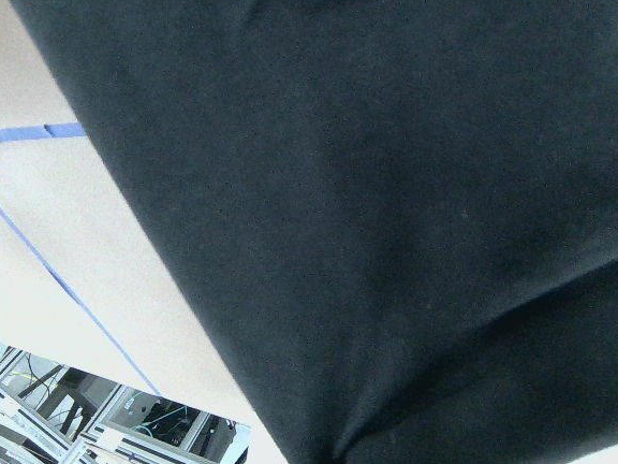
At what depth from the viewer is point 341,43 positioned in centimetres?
18.2

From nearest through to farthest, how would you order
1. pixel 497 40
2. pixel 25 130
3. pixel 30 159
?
pixel 497 40 < pixel 25 130 < pixel 30 159

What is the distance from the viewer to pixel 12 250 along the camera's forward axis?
53.7 cm

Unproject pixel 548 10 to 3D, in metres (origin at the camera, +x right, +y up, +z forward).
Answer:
(0.079, 0.073, 0.162)

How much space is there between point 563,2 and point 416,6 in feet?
0.154

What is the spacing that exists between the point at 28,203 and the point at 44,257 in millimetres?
92

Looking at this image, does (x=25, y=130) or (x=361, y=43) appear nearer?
(x=361, y=43)

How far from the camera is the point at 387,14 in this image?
0.571ft

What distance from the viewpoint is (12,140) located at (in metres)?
0.367

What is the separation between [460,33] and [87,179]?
290 mm

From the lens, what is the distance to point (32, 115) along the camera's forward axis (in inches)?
13.05

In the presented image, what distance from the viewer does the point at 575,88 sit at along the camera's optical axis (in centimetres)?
17.1

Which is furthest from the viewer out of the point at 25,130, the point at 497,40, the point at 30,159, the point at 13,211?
the point at 13,211

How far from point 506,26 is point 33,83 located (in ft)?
0.904

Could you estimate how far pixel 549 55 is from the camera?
16.8 cm

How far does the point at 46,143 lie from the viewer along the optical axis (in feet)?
1.150

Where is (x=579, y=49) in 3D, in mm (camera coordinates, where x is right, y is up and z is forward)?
(91, 61, 165)

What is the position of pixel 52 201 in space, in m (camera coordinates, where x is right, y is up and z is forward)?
(-0.214, 0.026, 0.413)

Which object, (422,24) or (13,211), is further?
(13,211)

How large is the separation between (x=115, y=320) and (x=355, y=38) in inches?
18.80

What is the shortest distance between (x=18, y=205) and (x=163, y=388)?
332 mm

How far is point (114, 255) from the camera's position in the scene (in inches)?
17.19

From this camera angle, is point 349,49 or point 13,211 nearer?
point 349,49
